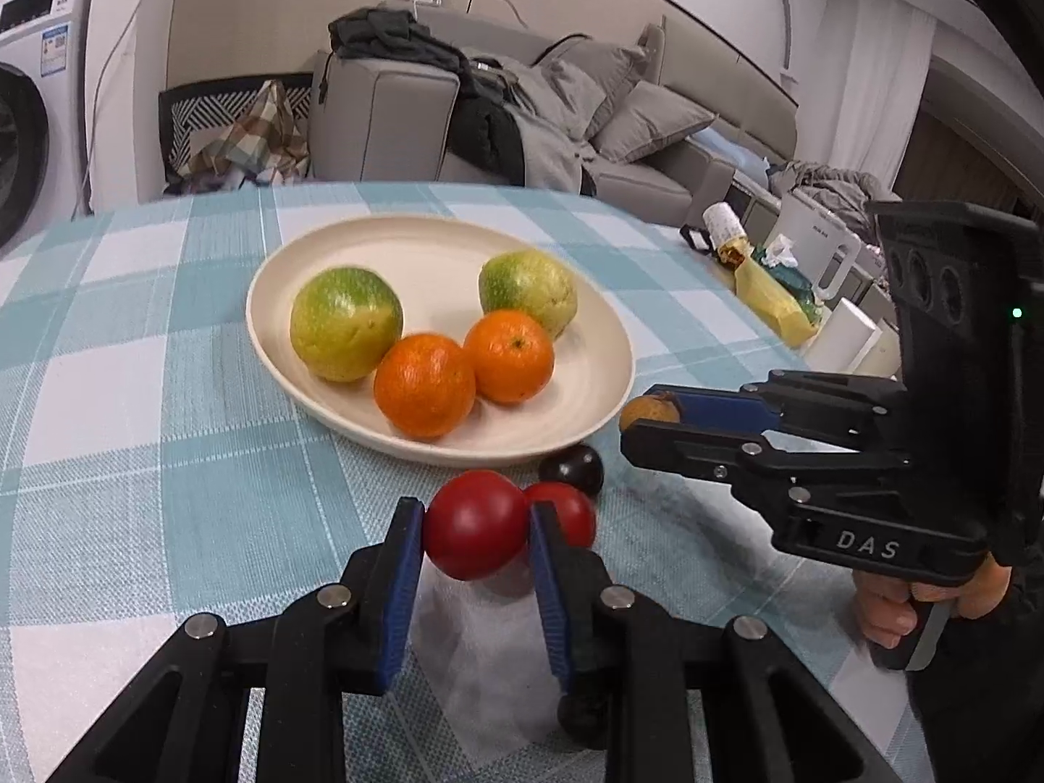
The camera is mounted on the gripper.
**With a depth crop keeping only points closer than some threshold, which of the red tomato near (x=478, y=518) or the yellow packet near (x=759, y=290) could be kept while the other is removed?**
The red tomato

**If someone pokes the left side of the red tomato near (x=478, y=518) from the camera's perspective, does it slide closer or farther with respect to the yellow packet near (x=759, y=290)?**
Closer

**If a robot told to pick up whichever of the dark purple fruit near (x=578, y=466) or the yellow packet near (x=759, y=290) is on the left grabbed the wrong one, which did it grab?**
The yellow packet

**Does reaching the red tomato near (x=478, y=518) with the camera take a longer move than reaching the yellow packet near (x=759, y=290)?**
No

